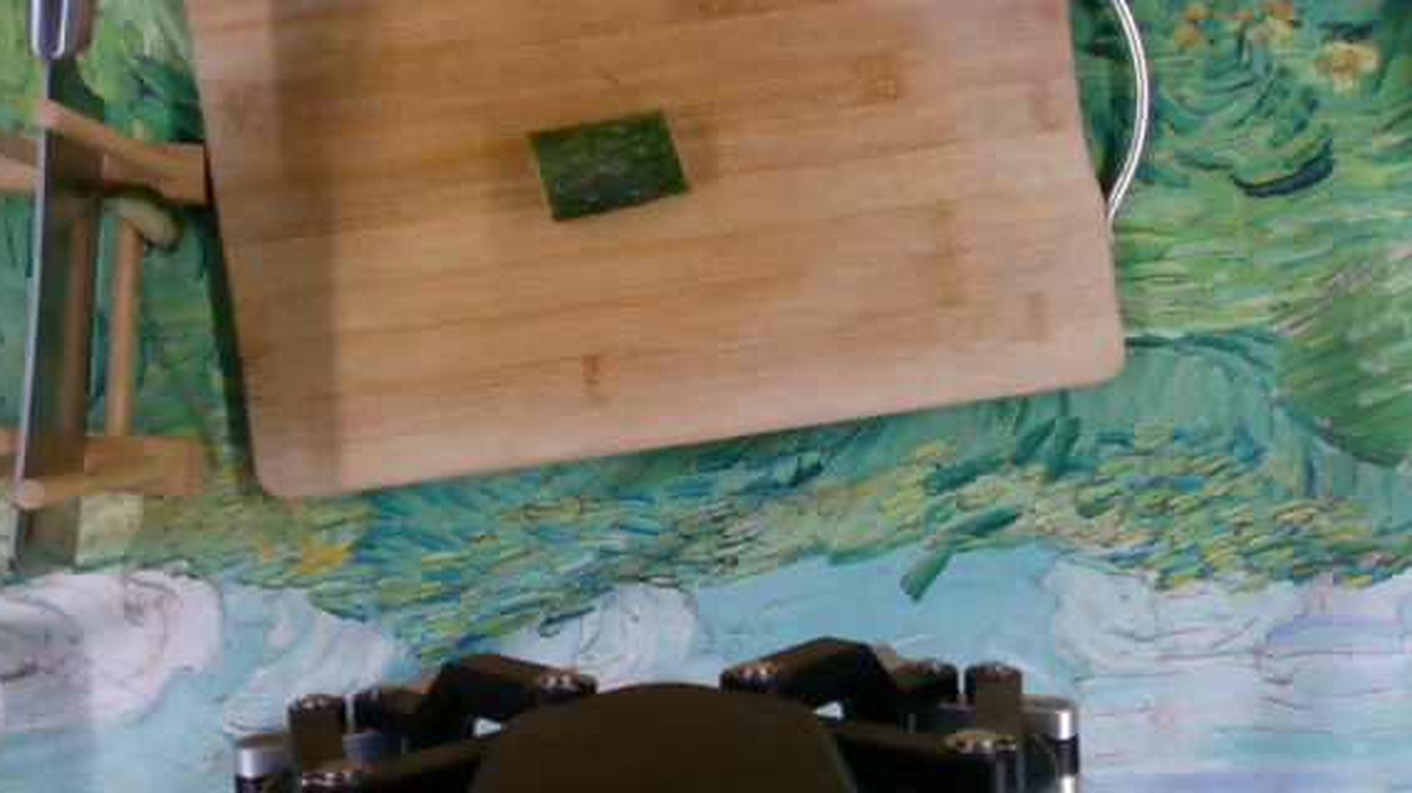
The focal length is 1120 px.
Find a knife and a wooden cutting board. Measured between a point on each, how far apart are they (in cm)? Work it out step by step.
Knife: pixel (50, 387), depth ≈ 37.2 cm
Wooden cutting board: pixel (870, 276), depth ≈ 43.3 cm
Offset across the image ≈ 28.6 cm
Depth offset = 43.3 - 37.2 = 6.1 cm
Straight-line distance = √(offset across the image² + depth offset²) = √(28.6² + 6.1²) = 29.2 cm
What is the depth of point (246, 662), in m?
0.447
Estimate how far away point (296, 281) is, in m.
0.427
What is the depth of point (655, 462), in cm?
44.8
